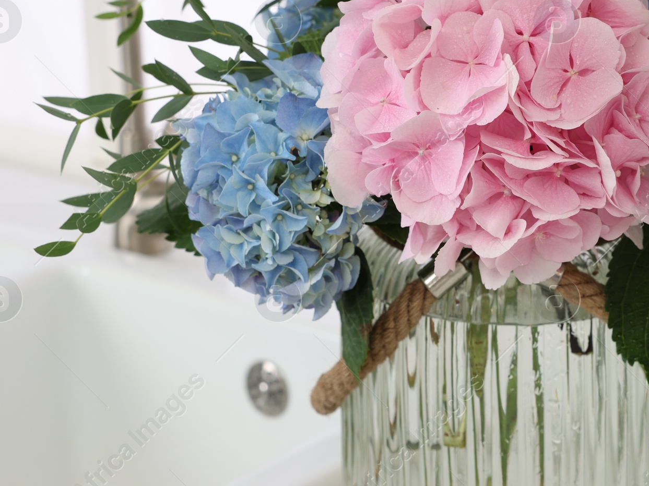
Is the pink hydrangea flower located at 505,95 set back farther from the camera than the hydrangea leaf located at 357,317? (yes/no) No.
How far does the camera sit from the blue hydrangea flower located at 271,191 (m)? Looks like 0.828 m.
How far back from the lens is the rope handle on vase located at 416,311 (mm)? It's roughly 893 mm from the lens.
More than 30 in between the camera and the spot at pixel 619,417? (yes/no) Yes.
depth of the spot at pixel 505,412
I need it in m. It's 0.903 m away.
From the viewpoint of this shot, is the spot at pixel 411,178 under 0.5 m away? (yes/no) No.
